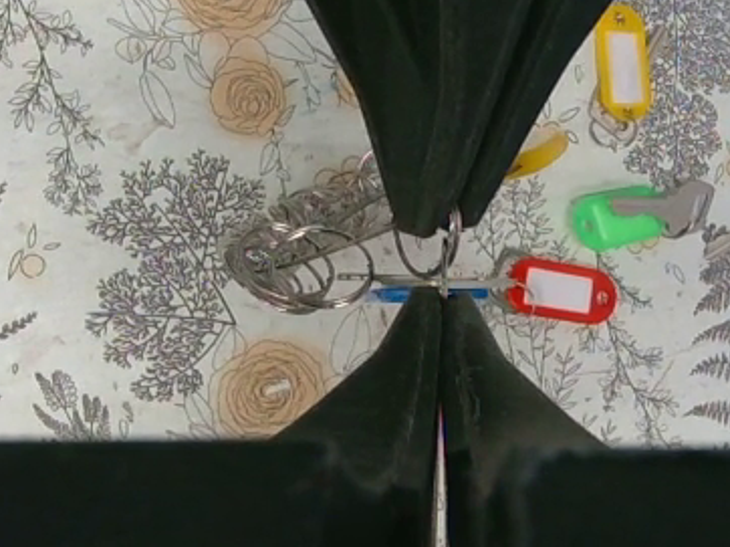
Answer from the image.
Would the red tag at <567, 291> be narrow enough to fit between fingers spread 2 inches apart?
A: No
B: Yes
B

Considering only horizontal position, should the yellow tag at <626, 93> be moved right or left to be centred in the frame?
A: left
B: right
A

To get the red tag at <567, 291> to the horizontal middle of the wrist-camera image, which way does it need to be moved sideways?
A: right
B: left
B

The yellow tag at <626, 93> is the goal: which vertical direction on screen gets the red tag at <567, 291> there?
A: down
B: up
B

